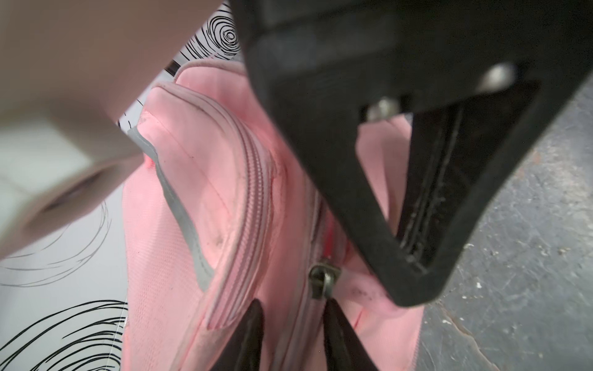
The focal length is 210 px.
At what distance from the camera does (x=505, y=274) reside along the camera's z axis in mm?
146

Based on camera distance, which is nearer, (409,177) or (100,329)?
(409,177)

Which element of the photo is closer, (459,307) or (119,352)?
(459,307)

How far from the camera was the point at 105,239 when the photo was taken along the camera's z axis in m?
0.455

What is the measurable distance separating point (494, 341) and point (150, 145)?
265 mm

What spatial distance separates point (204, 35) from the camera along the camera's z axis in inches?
23.25

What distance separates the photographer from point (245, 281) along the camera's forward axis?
8.0cm

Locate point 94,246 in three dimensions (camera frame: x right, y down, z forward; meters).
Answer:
(-0.424, 0.114, 0.438)

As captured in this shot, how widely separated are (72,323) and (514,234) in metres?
0.664

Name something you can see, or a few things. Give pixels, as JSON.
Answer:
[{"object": "metal slider", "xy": [323, 279]}]

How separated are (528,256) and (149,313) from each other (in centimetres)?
24.7

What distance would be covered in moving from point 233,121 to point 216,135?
0.012m

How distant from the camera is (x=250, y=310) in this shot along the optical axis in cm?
8.2

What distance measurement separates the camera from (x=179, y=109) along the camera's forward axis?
131 millimetres

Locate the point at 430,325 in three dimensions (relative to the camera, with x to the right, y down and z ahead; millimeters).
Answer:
(105, 99, 159)

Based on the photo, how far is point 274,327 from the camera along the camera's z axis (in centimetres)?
7.9

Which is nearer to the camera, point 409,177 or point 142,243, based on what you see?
point 409,177

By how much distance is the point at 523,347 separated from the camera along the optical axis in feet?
0.433
